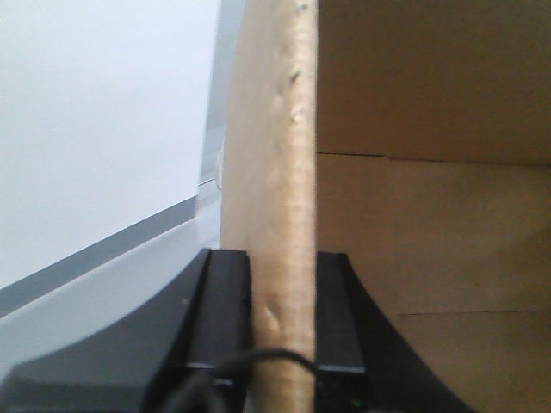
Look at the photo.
(1) How far away from the viewer does the spot at pixel (442, 242) sit? Answer in centimeters. Answer in a sentence.
Solution: The spot at pixel (442, 242) sits about 36.3 centimeters away.
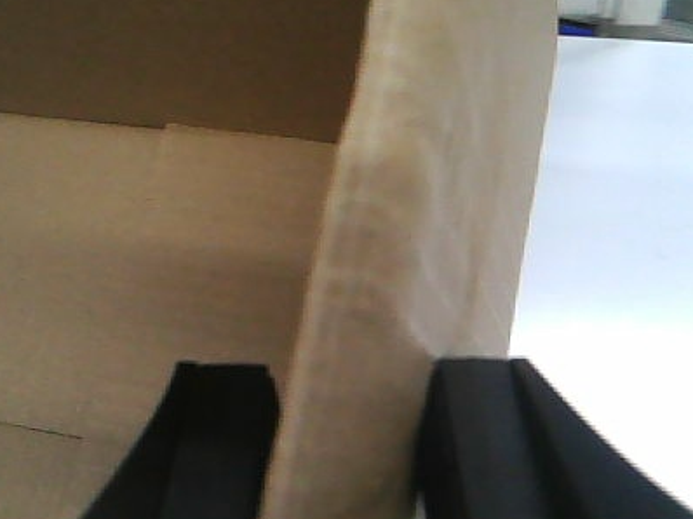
(2) How far away from the viewer does the spot at pixel (505, 239) sit? Answer in centimeters. Answer in a sentence.
Solution: The spot at pixel (505, 239) sits about 18.6 centimeters away.
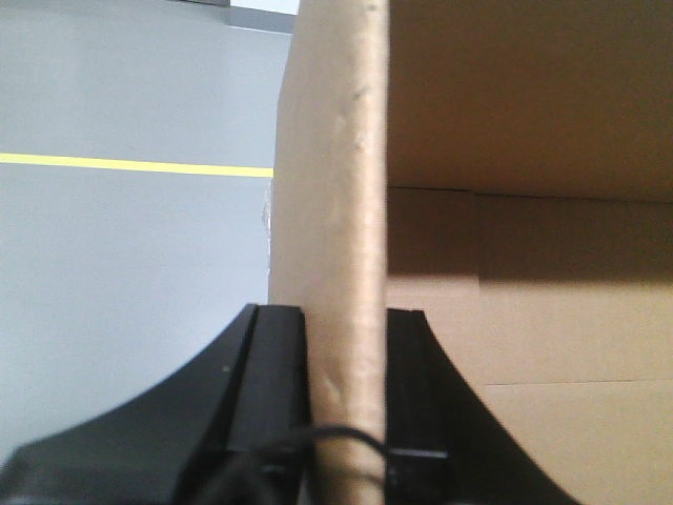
(3) How far away from the viewer does the spot at pixel (655, 150) sit? Answer in centimeters. Answer in a sentence.
Solution: The spot at pixel (655, 150) sits about 30.7 centimeters away.
